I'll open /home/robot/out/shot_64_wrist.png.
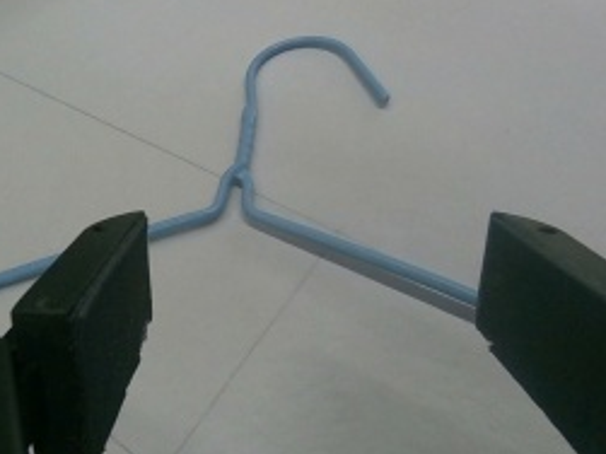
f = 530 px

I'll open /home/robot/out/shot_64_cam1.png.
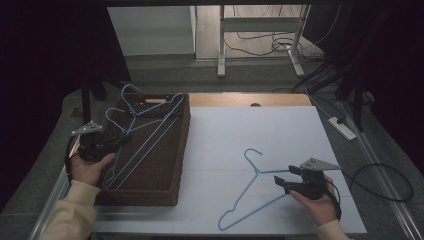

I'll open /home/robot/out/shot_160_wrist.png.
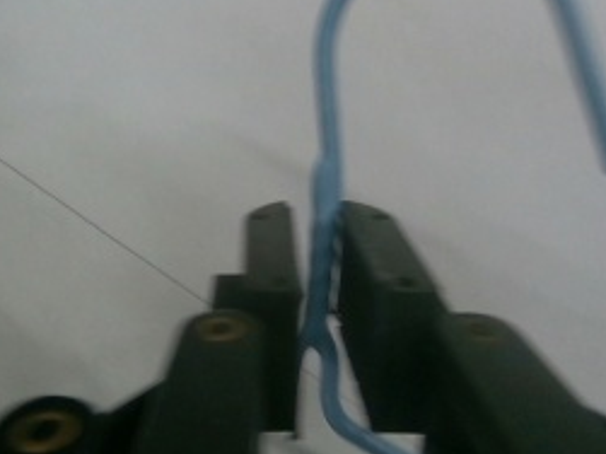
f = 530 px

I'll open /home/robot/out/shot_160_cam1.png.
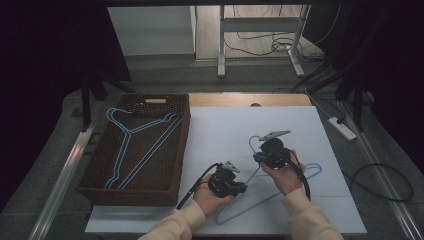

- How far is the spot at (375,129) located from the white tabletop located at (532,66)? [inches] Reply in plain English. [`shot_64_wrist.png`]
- A straight line from the spot at (375,129) to the white tabletop located at (532,66) would be 2.8 inches long.
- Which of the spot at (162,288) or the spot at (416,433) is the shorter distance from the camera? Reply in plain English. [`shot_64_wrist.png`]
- Depth-wise, of the spot at (162,288) and the spot at (416,433), the nearer is the spot at (416,433).
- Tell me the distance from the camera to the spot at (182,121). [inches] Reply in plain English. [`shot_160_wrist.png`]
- The spot at (182,121) sits 7.3 inches from the camera.
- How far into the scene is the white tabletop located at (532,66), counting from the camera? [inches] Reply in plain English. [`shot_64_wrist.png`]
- The estimated depth of the white tabletop located at (532,66) from the camera is 8.6 inches.
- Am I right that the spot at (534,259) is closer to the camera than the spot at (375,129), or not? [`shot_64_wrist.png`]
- Yes
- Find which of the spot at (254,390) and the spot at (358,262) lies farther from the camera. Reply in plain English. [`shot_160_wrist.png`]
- Of the spot at (254,390) and the spot at (358,262), the one farther from the camera is the spot at (358,262).
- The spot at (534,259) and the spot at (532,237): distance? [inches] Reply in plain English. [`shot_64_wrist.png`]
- The estimated distance from the spot at (532,237) to the spot at (534,259) is 0.2 inches.
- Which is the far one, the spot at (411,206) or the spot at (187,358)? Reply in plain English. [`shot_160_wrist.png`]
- Checking the spot at (411,206) against the spot at (187,358), the farther from the camera turns out to be the spot at (411,206).
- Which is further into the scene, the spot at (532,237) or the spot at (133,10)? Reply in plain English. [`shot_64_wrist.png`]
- In terms of distance to the camera, between the spot at (532,237) and the spot at (133,10) the larger belongs to the spot at (133,10).
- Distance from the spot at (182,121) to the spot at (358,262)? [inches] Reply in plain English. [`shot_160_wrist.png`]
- The actual distance between the spot at (358,262) and the spot at (182,121) is close to 4.6 inches.
